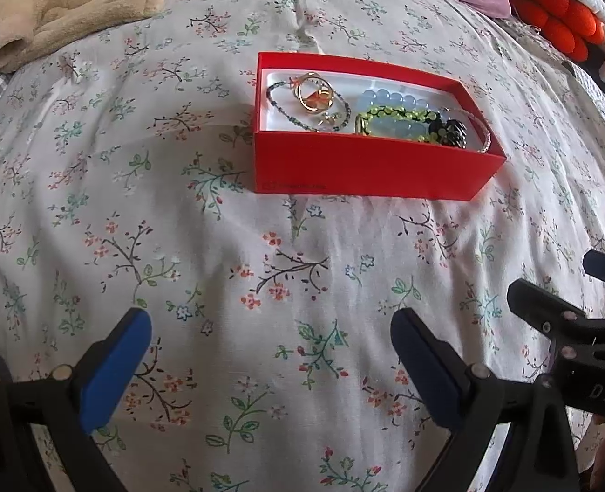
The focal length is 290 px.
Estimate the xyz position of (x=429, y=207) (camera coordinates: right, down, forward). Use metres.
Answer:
(0.099, -0.028, 0.205)

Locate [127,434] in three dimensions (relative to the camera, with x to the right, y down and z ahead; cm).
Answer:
(-9.8, 11.4, 11.8)

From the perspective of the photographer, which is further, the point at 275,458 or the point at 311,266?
the point at 311,266

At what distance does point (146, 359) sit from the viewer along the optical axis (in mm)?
140

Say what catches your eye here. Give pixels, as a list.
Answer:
- green beaded strand [396,114]

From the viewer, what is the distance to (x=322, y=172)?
0.175m

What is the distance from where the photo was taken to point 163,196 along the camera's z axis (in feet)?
0.598

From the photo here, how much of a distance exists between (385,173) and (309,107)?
0.066 metres

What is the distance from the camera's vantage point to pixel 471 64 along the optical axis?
0.992ft

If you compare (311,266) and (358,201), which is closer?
(311,266)

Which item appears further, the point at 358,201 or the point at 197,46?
the point at 197,46

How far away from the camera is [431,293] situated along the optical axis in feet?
0.586

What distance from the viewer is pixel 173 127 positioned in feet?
0.662

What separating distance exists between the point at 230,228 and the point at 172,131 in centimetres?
10.3

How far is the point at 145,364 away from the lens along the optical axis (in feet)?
0.455

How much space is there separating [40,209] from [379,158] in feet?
0.913

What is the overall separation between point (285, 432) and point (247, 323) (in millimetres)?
65

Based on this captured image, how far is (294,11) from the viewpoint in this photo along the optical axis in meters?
0.282
